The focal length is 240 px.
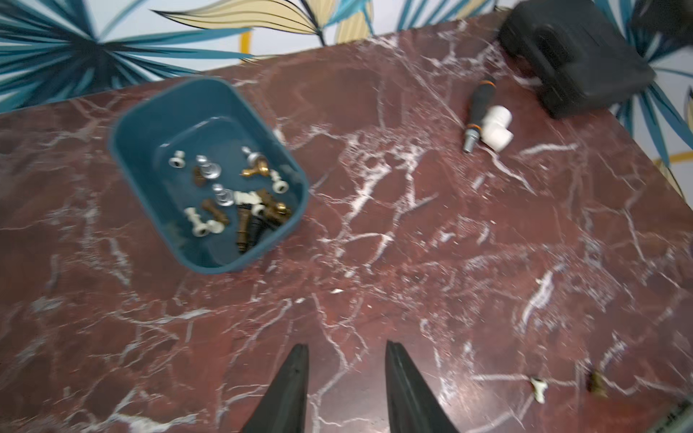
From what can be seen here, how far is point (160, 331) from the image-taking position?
0.955ft

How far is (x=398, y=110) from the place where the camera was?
43.8cm

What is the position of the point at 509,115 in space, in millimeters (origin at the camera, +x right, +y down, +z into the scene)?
(281, -161, 416)

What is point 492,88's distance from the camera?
433 millimetres

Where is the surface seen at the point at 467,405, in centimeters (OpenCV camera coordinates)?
(15.0, 22.0, 29.9)

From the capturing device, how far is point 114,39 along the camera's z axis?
358 mm

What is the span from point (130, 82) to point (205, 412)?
490 millimetres

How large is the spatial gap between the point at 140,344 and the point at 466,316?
0.41 meters

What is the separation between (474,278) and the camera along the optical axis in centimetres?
35.2

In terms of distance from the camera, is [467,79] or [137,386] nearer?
[137,386]

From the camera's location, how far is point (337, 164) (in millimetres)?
390

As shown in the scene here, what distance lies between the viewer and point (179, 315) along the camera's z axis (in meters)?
0.30

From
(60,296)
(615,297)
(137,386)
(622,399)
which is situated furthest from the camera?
(615,297)

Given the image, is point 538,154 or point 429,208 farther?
point 538,154

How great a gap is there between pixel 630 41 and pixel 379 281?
671 millimetres

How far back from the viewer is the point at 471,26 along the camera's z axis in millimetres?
534

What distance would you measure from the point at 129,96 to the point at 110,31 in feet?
0.27
